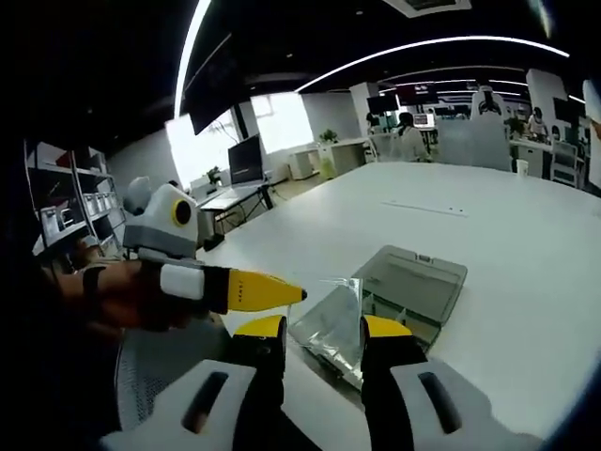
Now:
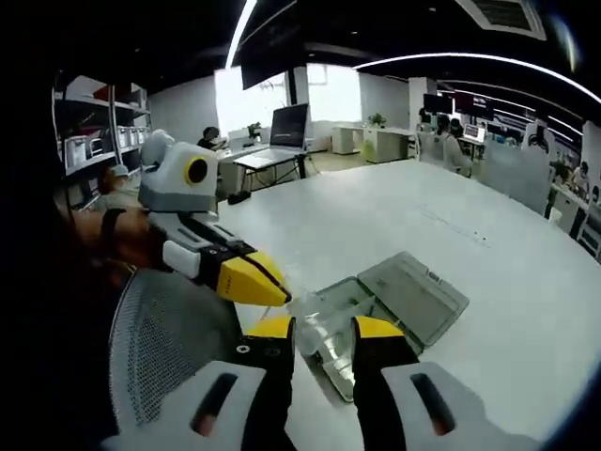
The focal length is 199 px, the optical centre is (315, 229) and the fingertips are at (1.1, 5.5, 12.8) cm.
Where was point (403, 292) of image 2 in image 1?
[398, 283]
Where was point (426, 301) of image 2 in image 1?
[424, 283]
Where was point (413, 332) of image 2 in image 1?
[422, 314]
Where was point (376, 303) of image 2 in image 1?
[375, 301]
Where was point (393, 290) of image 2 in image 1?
[388, 284]
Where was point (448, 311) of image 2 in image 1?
[449, 285]
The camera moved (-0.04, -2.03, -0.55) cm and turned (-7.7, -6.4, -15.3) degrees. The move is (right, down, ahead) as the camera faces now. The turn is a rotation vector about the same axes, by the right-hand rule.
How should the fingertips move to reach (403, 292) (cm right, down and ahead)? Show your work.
Match in image 1: (398, 283)
Lens distortion: too large to triangulate
Depth ≈ 28.3 cm
Right of the camera ≈ 13.9 cm
Down from the camera ≈ 10.0 cm
Offset = (right, down, depth) − fingertips = (13.9, 10.0, 28.3) − (1.1, 5.5, 12.8) = (12.8, 4.5, 15.5) cm
If I closed now, would that point be between the fingertips? no
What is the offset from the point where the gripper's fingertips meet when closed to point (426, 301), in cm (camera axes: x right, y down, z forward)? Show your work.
Match in image 1: (424, 283)
Lens distortion: too large to triangulate
Depth ≈ 26.1 cm
Right of the camera ≈ 17.3 cm
Down from the camera ≈ 11.1 cm
Offset = (right, down, depth) − fingertips = (17.3, 11.1, 26.1) − (1.1, 5.5, 12.8) = (16.2, 5.6, 13.3) cm
If I closed now, would that point be between the fingertips? no
